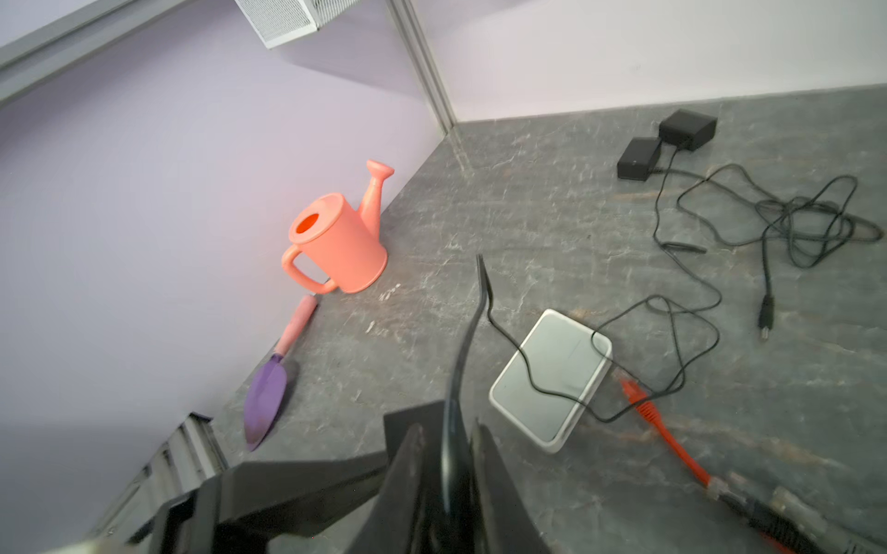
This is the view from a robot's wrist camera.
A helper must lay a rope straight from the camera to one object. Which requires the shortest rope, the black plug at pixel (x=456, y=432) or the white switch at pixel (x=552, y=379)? the black plug
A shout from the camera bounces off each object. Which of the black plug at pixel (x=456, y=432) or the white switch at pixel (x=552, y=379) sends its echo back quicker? the black plug
